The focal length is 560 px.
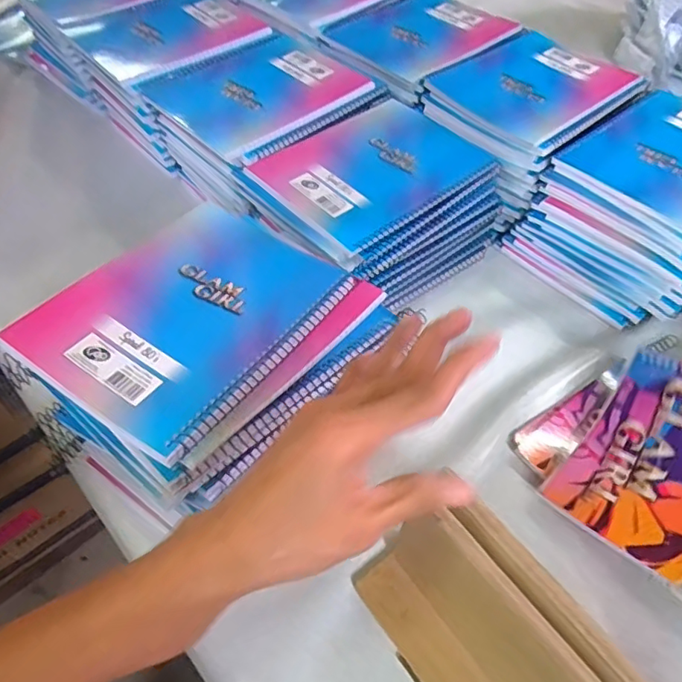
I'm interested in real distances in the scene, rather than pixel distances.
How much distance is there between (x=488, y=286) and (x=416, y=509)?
387 millimetres

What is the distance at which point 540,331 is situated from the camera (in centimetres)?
55.2

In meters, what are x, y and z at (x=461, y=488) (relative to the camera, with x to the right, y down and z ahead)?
(0.055, 0.067, 0.256)

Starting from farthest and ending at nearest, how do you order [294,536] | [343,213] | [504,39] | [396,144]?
[504,39]
[396,144]
[343,213]
[294,536]

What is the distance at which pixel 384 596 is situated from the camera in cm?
38.5

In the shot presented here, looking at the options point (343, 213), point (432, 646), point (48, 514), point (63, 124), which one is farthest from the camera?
point (48, 514)

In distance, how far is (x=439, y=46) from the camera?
2.199ft

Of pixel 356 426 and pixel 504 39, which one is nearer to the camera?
pixel 356 426

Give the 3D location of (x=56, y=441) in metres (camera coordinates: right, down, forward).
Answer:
(-0.213, 0.075, 0.422)

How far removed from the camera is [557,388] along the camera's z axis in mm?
507

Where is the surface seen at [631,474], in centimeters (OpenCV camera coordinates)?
(21.4, 9.8, 41.5)

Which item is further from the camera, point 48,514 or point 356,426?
point 48,514

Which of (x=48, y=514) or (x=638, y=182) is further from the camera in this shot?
(x=48, y=514)

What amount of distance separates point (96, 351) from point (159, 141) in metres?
0.39

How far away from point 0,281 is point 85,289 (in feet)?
0.84

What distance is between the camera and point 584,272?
22.30 inches

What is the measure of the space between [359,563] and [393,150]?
37.9 centimetres

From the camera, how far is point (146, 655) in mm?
257

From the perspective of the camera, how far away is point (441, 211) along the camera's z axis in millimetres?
523

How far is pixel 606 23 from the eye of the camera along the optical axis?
1046 mm

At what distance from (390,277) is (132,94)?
1.139 feet

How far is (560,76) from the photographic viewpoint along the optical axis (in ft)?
2.08

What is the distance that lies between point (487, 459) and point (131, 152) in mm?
577
